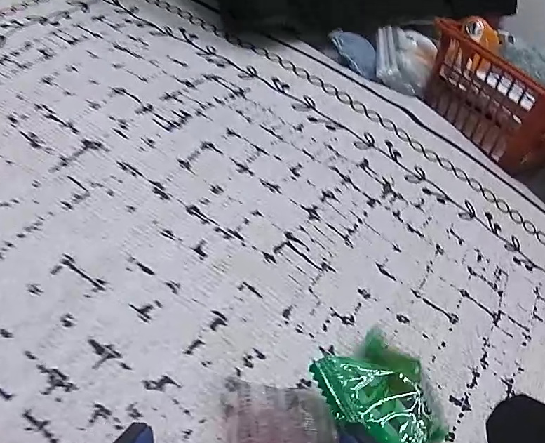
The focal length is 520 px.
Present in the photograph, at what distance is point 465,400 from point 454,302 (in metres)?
0.052

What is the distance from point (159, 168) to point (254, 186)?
4.6 cm

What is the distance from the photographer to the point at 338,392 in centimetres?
15.1

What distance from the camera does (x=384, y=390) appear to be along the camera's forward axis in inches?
6.11

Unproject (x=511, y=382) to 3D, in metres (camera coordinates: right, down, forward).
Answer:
(0.113, 0.071, 0.217)

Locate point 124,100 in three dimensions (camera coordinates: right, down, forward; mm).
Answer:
(-79, -67, 271)

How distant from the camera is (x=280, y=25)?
36.0cm

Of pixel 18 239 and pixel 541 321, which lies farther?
pixel 541 321

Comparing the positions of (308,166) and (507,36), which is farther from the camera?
(507,36)

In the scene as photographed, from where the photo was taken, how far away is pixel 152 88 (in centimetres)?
28.5

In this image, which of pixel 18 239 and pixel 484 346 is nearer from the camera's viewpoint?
pixel 18 239

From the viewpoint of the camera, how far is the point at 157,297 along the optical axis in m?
0.196

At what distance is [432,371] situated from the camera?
209 mm

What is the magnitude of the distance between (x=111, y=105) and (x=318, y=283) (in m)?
0.143

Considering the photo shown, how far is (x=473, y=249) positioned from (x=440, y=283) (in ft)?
0.145

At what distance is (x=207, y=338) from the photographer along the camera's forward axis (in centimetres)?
18.9

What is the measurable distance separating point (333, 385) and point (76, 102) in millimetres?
199

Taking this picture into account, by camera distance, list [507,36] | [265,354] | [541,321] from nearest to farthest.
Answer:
[265,354] < [541,321] < [507,36]

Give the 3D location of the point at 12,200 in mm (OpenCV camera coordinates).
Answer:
(-112, -12, 209)

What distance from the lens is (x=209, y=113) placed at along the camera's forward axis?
0.283 m

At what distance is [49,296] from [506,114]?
33.6 cm

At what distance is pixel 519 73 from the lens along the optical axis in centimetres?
33.4

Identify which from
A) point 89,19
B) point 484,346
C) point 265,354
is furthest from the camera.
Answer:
point 89,19
